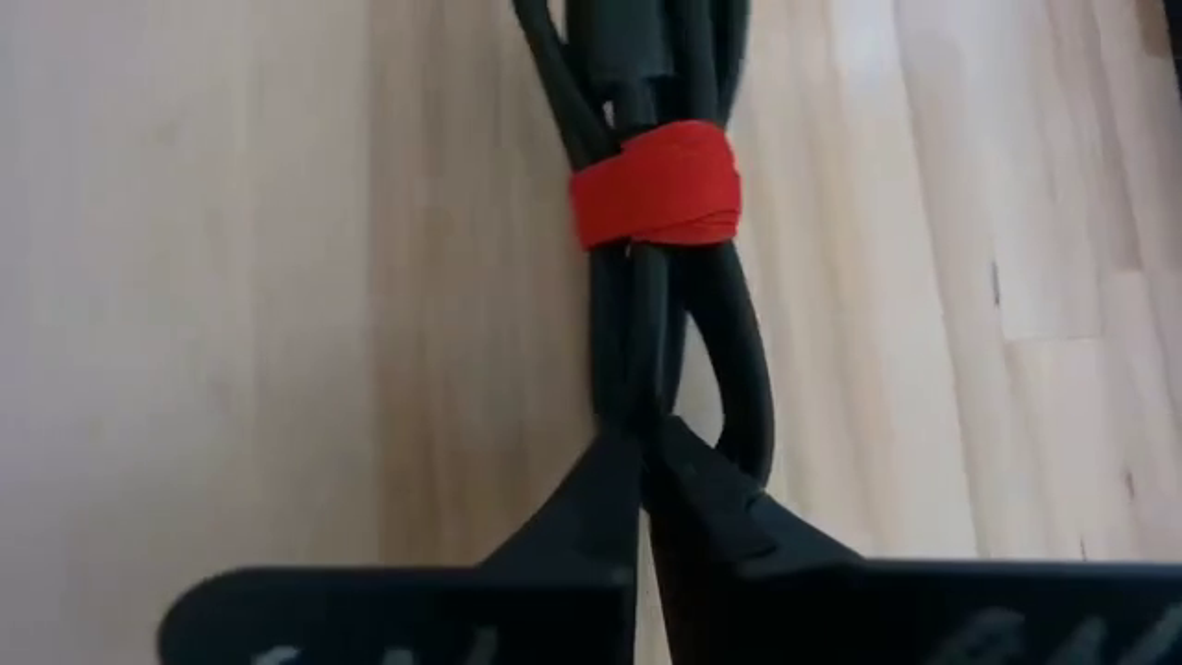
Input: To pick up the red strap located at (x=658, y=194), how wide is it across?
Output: Best guess: 1.8 cm.
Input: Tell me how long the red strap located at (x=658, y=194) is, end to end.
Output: Probably 2.8 cm.
